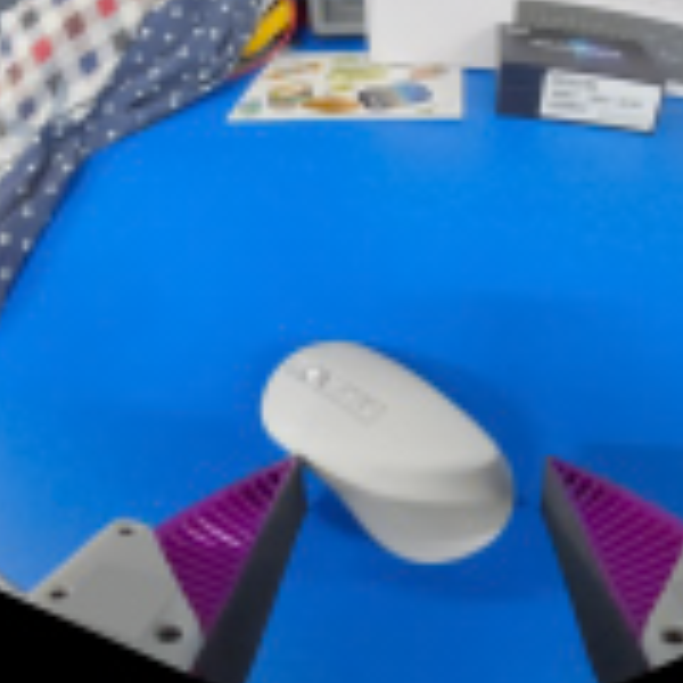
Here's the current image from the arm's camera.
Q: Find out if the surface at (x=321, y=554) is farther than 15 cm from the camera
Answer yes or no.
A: yes
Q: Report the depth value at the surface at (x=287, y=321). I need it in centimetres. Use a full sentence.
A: In this image, the depth of the surface at (x=287, y=321) is roughly 26.7 cm.
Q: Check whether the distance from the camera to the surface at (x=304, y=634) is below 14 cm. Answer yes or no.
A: no
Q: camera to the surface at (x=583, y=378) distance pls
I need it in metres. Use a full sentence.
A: Seen from the camera, the surface at (x=583, y=378) lies at a depth of 0.223 m.
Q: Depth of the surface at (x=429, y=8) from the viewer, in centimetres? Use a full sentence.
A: Along the camera's viewing axis, the surface at (x=429, y=8) is 37.8 cm out.
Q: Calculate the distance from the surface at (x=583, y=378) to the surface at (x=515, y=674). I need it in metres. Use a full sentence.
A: A string stretched from the surface at (x=583, y=378) to the surface at (x=515, y=674) would measure 0.145 m.
